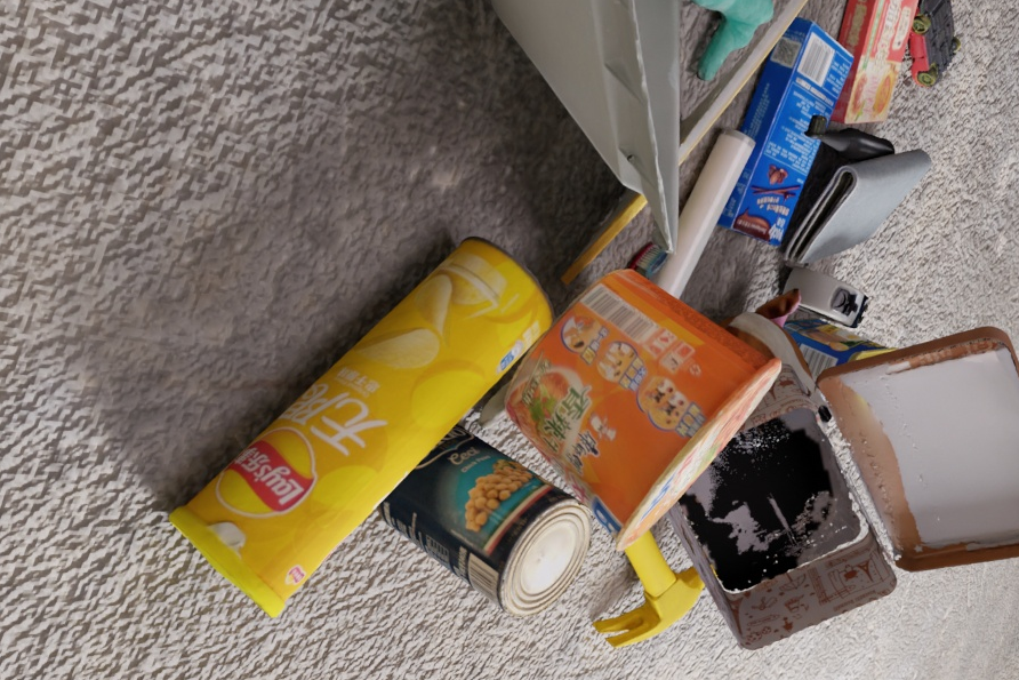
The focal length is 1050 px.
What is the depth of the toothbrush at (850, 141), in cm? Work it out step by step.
Edge pixels: (809, 122), (893, 153)
Actual span parallel to the image plane ≈ 7.2 cm
Span in the image = √((893 - 809)² + (153 - 122)²) = 90 px
Depth = focal length × actual span / span in the image = 1050 × 7.2 / 90 = 84.0 cm
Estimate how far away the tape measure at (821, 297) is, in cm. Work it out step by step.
Edge pixels: (784, 283), (864, 312)
Actual span parallel to the image plane ≈ 7.3 cm
Span in the image = √((864 - 784)² + (312 - 283)²) = 85 px
Depth = focal length × actual span / span in the image = 1050 × 7.3 / 85 = 90.2 cm
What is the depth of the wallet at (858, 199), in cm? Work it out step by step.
Edge pixels: (786, 264), (928, 155)
Actual span parallel to the image plane ≈ 15.2 cm
Span in the image = √((928 - 786)² + (264 - 155)²) = 179 px
Depth = focal length × actual span / span in the image = 1050 × 15.2 / 179 = 89.2 cm
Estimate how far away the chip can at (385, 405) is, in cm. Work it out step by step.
Edge pixels: (521, 266), (218, 572)
Actual span parallel to the image plane ≈ 22.4 cm
Span in the image = √((521 - 218)² + (572 - 266)²) = 431 px
Depth = focal length × actual span / span in the image = 1050 × 22.4 / 431 = 54.6 cm
